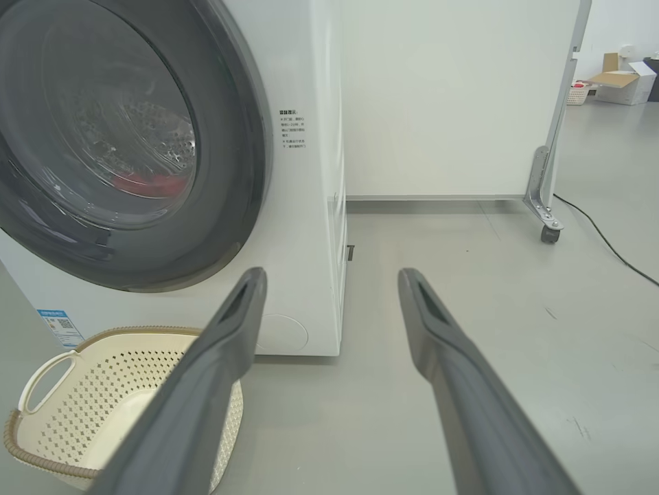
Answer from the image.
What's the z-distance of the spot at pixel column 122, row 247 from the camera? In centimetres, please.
45.5

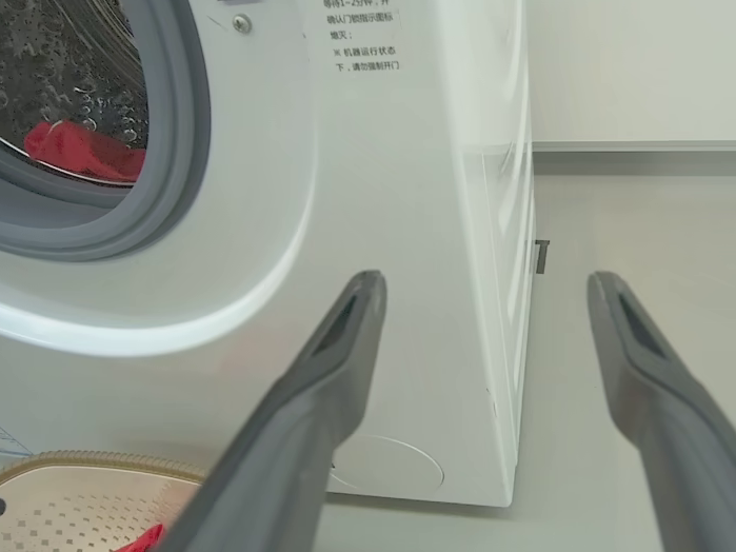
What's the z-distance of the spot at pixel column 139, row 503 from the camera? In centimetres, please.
46.7

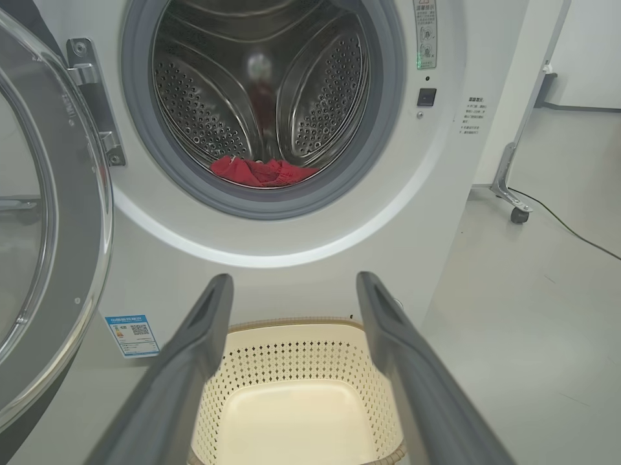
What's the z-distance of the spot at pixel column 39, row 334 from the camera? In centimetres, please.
22.4

